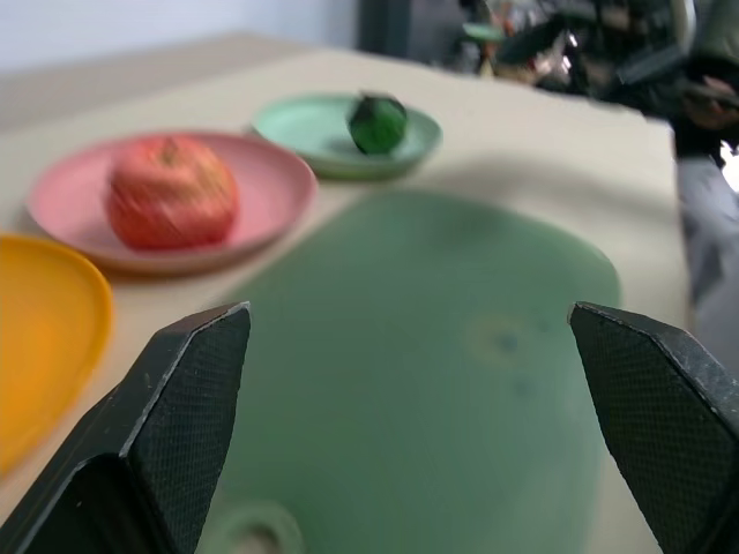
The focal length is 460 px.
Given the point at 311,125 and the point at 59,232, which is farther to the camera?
the point at 311,125

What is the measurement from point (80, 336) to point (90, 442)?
0.20m

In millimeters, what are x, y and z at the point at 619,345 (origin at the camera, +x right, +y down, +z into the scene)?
(45, 12, 81)

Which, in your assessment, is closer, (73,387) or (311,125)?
(73,387)

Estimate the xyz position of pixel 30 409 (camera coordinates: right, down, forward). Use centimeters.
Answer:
(-14.3, 5.6, 19.1)

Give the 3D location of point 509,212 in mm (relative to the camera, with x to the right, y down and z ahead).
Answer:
(117, -55, 379)

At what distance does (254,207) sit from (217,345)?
0.28 metres

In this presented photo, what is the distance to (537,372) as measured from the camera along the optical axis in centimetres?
23.8

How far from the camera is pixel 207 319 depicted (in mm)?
82

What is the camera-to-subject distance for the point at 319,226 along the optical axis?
1.097 ft

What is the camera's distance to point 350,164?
0.40m

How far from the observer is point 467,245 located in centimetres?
33.0

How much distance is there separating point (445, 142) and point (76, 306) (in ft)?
1.28

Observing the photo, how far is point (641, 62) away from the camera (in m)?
0.26

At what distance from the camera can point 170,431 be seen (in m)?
0.06

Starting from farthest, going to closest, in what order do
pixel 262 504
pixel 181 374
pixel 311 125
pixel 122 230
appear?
pixel 311 125 > pixel 122 230 > pixel 262 504 > pixel 181 374

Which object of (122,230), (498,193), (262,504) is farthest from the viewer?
(498,193)

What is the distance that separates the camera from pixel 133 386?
6.4 cm

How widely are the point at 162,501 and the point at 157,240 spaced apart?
0.22 m

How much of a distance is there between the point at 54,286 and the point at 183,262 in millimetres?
67

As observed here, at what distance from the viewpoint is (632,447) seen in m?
0.08

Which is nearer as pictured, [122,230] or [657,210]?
[122,230]

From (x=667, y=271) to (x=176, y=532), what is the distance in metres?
0.36
